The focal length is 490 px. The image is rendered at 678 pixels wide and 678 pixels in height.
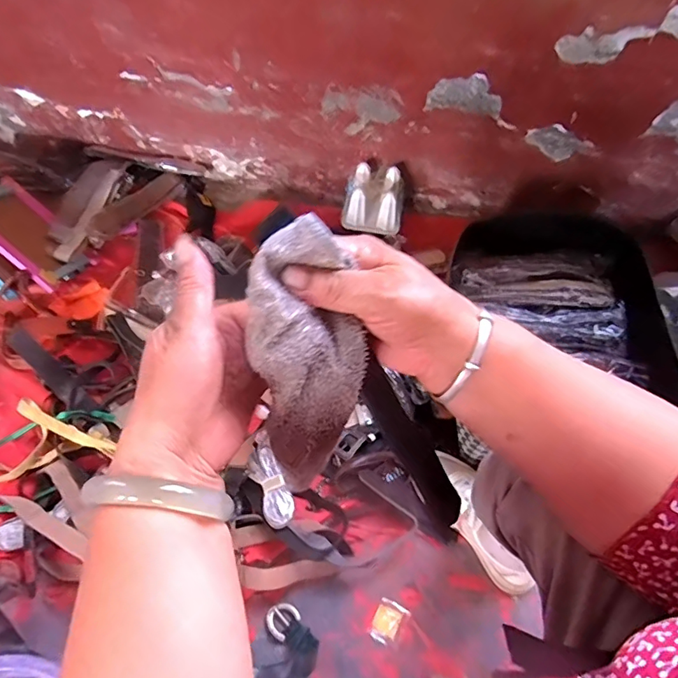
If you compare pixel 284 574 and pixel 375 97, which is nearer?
pixel 284 574

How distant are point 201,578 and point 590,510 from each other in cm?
22.6

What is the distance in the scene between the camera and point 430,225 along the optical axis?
1156 millimetres

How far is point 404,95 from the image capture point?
898 millimetres

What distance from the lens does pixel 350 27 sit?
81.1 cm

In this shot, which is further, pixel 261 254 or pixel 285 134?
pixel 285 134

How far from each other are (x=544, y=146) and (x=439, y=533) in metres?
0.744

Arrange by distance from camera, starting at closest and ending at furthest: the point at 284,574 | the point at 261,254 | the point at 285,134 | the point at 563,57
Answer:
1. the point at 261,254
2. the point at 284,574
3. the point at 563,57
4. the point at 285,134

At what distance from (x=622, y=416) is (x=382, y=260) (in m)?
0.169

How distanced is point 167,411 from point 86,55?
3.192ft

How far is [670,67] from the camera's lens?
795 millimetres

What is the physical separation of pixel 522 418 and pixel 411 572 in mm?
559

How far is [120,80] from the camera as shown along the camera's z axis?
959 millimetres

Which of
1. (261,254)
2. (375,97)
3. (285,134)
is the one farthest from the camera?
(285,134)

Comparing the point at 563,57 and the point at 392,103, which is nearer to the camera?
the point at 563,57

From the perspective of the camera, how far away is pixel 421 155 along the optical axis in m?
1.013

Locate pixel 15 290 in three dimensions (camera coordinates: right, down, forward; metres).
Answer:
(-0.567, -0.084, 0.857)

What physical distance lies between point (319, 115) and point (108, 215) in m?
0.471

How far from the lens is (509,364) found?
0.287 m

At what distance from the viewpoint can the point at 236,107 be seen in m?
0.976

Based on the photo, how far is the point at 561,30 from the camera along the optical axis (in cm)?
77.0

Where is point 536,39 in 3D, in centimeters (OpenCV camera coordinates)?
(31.8, -48.0, 78.6)

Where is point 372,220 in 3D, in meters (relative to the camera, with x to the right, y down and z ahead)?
(0.072, -0.254, 1.050)
